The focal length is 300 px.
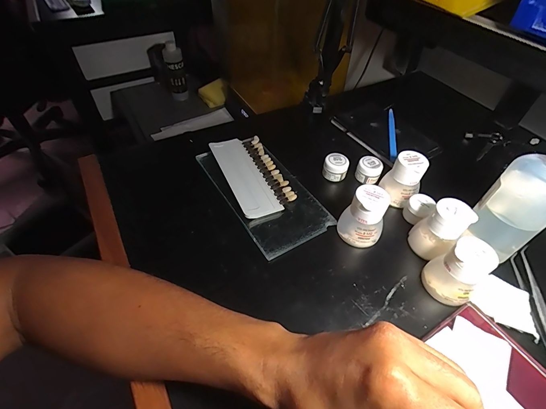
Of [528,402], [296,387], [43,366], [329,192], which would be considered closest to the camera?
[296,387]

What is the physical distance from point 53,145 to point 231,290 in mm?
1859

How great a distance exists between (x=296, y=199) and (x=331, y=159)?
0.08 metres

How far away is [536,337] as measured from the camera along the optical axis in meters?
0.28

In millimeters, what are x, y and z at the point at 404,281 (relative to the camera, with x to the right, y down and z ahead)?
(143, 84, 329)

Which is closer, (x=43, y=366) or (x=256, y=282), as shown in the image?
(x=256, y=282)

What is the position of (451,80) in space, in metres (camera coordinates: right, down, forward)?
(0.369, -0.258, 0.627)

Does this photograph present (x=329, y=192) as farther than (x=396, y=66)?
No

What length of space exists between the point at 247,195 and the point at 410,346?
0.838 ft

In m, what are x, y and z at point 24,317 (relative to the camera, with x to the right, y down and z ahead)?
(-0.188, 0.086, 0.229)

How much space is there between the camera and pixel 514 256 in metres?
0.34

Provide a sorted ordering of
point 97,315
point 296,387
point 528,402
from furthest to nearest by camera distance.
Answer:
1. point 528,402
2. point 97,315
3. point 296,387

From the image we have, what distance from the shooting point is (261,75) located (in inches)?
28.12

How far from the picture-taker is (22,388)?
0.86 m

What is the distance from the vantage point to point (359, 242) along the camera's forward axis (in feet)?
1.14

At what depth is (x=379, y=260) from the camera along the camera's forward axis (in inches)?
13.73

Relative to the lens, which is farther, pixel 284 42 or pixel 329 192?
pixel 284 42

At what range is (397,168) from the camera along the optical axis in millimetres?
376

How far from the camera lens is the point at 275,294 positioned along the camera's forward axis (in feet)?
1.02

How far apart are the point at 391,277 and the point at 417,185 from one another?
0.432 feet

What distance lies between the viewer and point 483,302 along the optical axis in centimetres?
31.4

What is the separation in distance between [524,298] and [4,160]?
6.811 ft

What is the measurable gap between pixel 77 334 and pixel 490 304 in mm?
381
